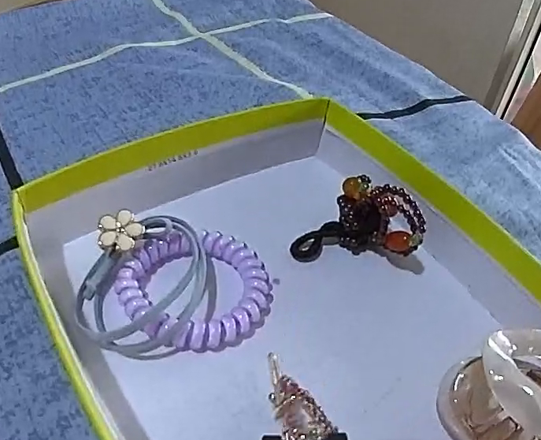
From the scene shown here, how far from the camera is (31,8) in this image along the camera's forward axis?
36.7 centimetres

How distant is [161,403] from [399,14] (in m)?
0.87

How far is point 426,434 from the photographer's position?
13.7 cm

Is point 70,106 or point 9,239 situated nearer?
point 9,239

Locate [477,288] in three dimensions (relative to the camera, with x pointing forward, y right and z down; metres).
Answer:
(0.182, 0.084, 0.025)

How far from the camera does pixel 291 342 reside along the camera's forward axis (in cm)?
15.8

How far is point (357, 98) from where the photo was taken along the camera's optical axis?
0.30 metres

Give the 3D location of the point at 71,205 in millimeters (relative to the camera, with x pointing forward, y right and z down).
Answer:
(175, -76, -8)

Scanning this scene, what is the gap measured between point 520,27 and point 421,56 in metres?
0.20

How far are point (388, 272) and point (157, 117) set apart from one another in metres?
0.15

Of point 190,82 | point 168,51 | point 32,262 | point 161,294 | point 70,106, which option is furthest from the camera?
point 168,51

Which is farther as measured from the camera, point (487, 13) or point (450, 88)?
point (487, 13)

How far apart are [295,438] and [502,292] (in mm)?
103

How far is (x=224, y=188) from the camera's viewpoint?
21.4 cm

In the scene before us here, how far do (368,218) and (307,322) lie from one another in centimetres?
4.8

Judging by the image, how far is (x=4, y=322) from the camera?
0.508 ft

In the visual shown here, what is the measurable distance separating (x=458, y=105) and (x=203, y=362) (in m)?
0.26

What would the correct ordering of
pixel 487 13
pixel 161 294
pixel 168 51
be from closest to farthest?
1. pixel 161 294
2. pixel 168 51
3. pixel 487 13

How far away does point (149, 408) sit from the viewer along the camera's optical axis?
0.443ft

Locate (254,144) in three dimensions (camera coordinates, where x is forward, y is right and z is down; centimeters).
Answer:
(21.6, -0.7, -3.4)

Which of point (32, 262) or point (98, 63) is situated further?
point (98, 63)

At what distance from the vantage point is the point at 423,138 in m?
0.27

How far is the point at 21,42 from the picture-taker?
1.071 ft
